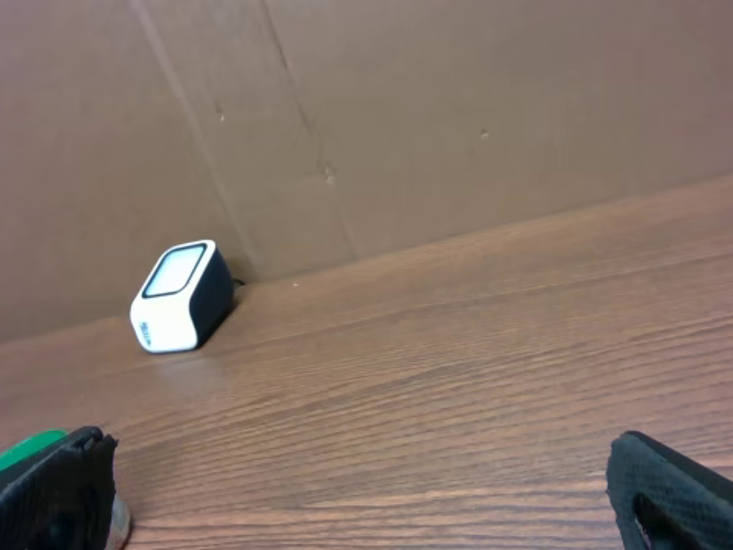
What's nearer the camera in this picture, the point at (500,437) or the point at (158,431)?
the point at (500,437)
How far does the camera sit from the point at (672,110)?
approximately 0.527 meters
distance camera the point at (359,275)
approximately 0.620 meters
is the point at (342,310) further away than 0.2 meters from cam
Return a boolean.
true
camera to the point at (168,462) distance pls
approximately 0.412 meters
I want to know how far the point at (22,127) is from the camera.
approximately 0.658 meters
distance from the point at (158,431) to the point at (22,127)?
approximately 0.476 meters
